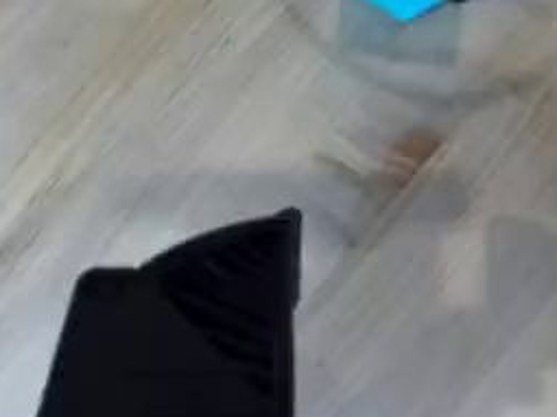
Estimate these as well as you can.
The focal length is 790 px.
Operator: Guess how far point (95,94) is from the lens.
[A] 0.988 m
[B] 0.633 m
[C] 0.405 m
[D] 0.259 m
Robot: C
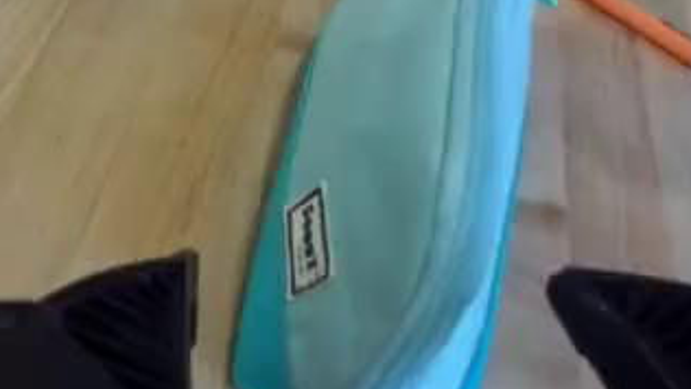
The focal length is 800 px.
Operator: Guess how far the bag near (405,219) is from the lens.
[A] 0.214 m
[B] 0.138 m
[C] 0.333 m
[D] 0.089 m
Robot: A
